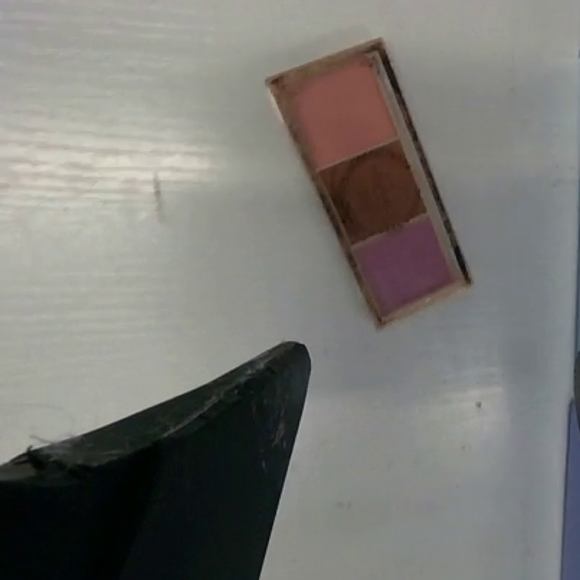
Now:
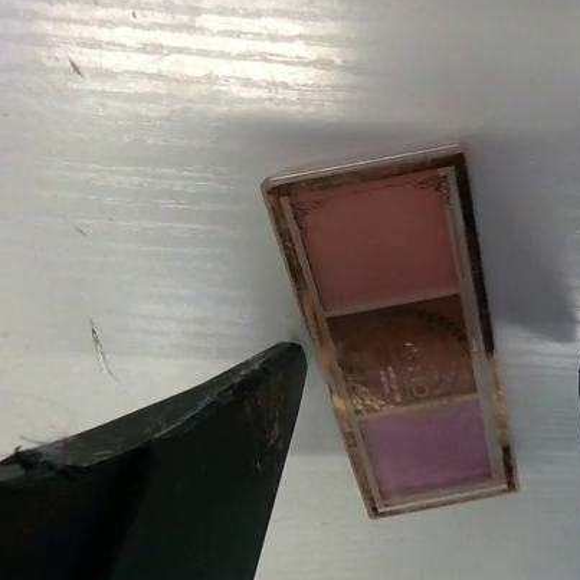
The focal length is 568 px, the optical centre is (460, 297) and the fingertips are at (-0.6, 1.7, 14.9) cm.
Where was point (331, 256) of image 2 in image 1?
[317, 122]
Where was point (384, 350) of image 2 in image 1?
[361, 186]
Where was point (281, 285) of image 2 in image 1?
[284, 152]
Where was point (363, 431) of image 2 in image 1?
[359, 256]
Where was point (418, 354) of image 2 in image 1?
[383, 186]
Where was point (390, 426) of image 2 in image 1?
[376, 249]
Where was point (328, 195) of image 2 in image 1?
[306, 79]
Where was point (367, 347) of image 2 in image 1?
[350, 185]
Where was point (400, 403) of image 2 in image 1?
[379, 229]
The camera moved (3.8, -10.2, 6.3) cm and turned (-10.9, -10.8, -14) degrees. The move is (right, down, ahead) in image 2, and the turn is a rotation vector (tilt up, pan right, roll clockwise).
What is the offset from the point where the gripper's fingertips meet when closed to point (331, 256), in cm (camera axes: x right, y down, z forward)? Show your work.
Same point in image 1: (317, 122)
Lens distortion: small
Corrected for the turn = (317, 122) rotated by (10.9, 10.8, 14) degrees = (482, -18)
Disparity in y = -18 - 256 = -274 px
Pixels from centre = -18 - 297 = -315 px
Depth = (focal length · move down - pixels from centre · move ahead) / disparity = (568 · (-10.2) - (-315) · 6.3) / (-274) = (-5793.6 - (-1984.5)) / (-274) = -3809.1 / (-274) = 13.9 cm
Right of the camera = (x - centre x) · depth / focal length = (331 - 460) · 13.9 / 568 = -3.2 cm
Down from the camera = (y - centre y) · depth / focal length = (256 - 297) · 13.9 / 568 = -1.0 cm
Offset = (right, down, depth) - fingertips = (-3.2, -1.0, 13.9) - (-0.6, 1.7, 14.9) = (-2.6, -2.7, -1.0) cm
Between the fingers? no
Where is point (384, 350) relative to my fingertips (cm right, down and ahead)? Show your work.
Same point in image 1: (361, 186)
Lens distortion: small
Corrected for the turn = (361, 186) rotated by (10.9, 10.8, 14) degrees = (510, 62)
Disparity in y = 62 - 350 = -288 px
Pixels from centre = 62 - 297 = -235 px
Depth = (focal length · move down - pixels from centre · move ahead) / disparity = (568 · (-10.2) - (-235) · 6.3) / (-288) = (-5793.6 - (-1480.5)) / (-288) = -4313.1 / (-288) = 15.0 cm
Right of the camera = (x - centre x) · depth / focal length = (384 - 460) · 15.0 / 568 = -2.0 cm
Down from the camera = (y - centre y) · depth / focal length = (350 - 297) · 15.0 / 568 = 1.4 cm
Offset = (right, down, depth) - fingertips = (-2.0, 1.4, 15.0) - (-0.6, 1.7, 14.9) = (-1.4, -0.3, 0.1) cm
Between the fingers? yes
